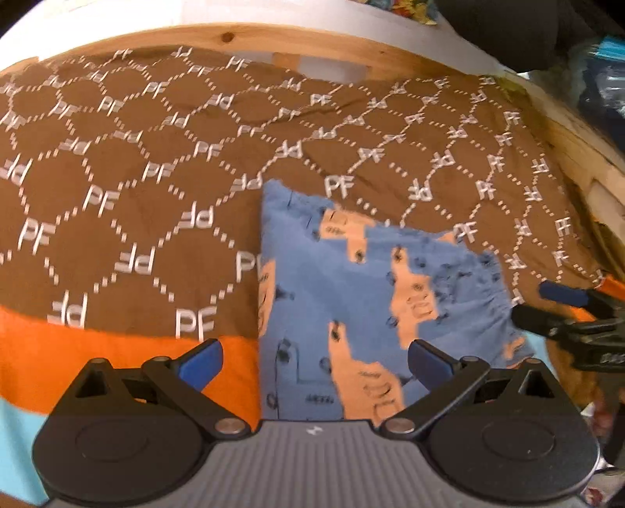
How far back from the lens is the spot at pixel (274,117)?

35.6 centimeters.

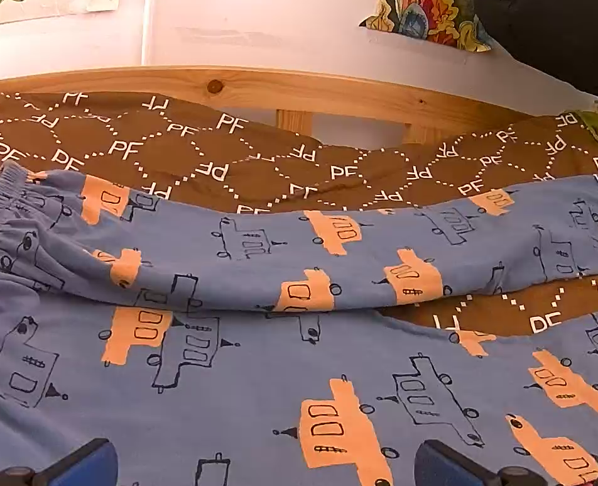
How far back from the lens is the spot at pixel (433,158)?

59.2 centimeters.

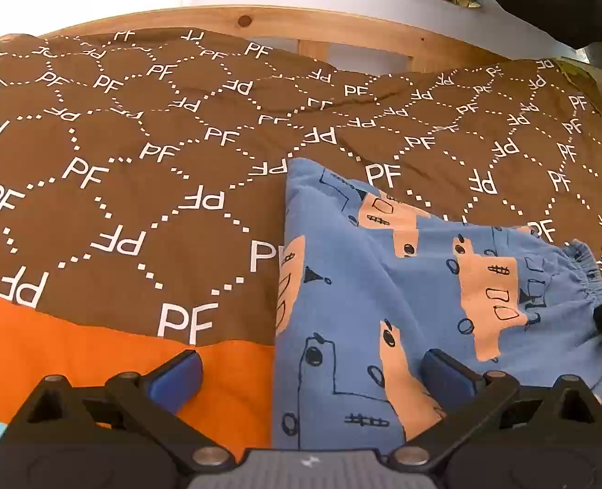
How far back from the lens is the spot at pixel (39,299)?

14.1 centimeters.

